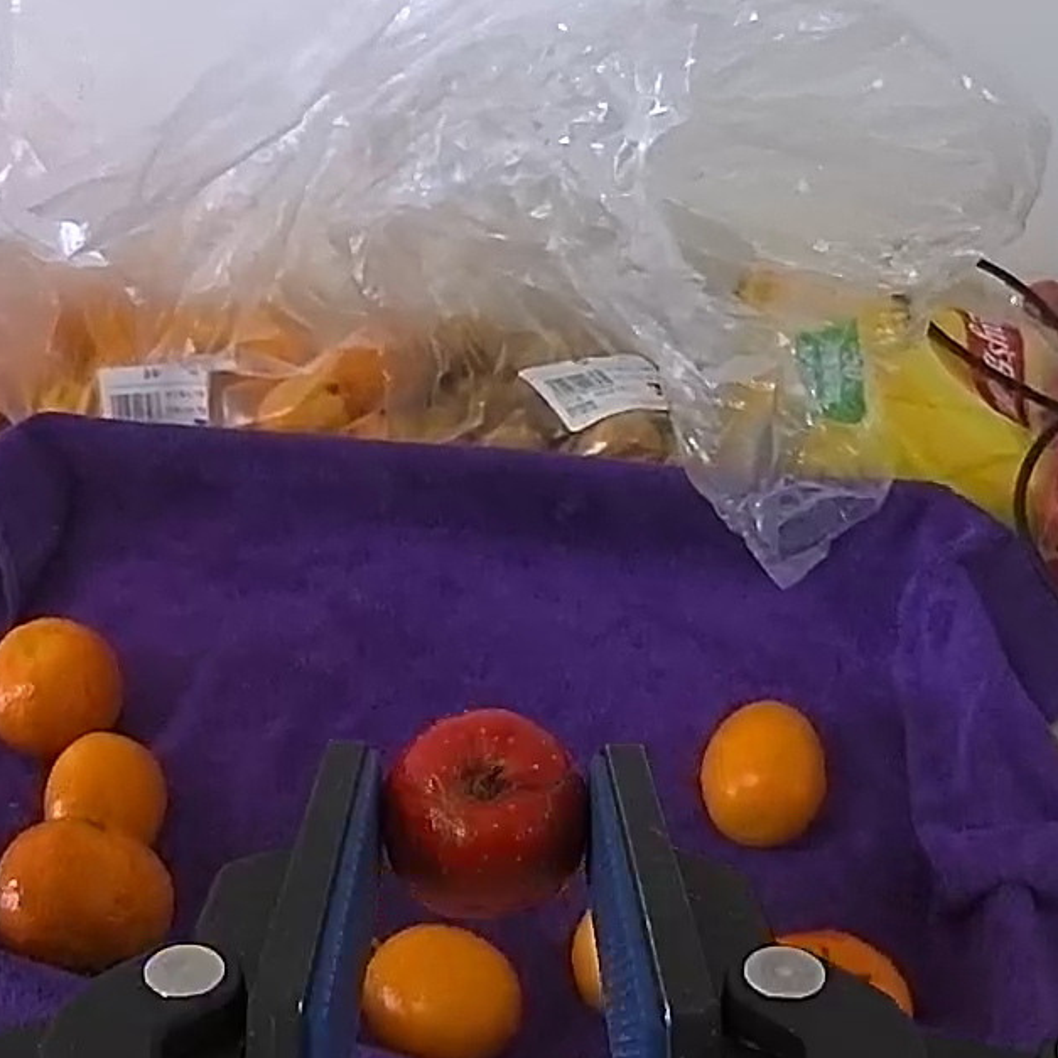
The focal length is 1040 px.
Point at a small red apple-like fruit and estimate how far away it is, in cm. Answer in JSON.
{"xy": [486, 797], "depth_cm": 10.9}
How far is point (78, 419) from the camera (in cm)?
36.1
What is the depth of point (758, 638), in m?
0.31
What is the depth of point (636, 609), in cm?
32.2
